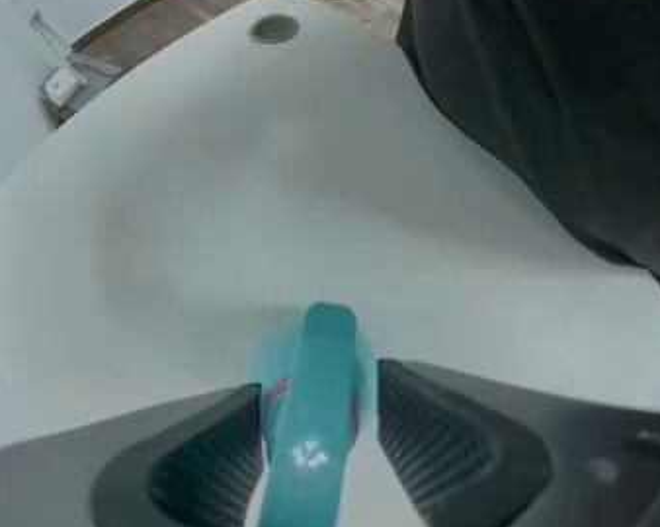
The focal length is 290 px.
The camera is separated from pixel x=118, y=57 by 124.4 cm.
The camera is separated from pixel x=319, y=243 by 25.7 cm.
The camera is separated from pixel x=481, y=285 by 25.2 cm.
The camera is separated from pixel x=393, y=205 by 26.5 cm.
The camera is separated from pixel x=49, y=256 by 24.7 cm.
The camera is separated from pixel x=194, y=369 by 23.1 cm.
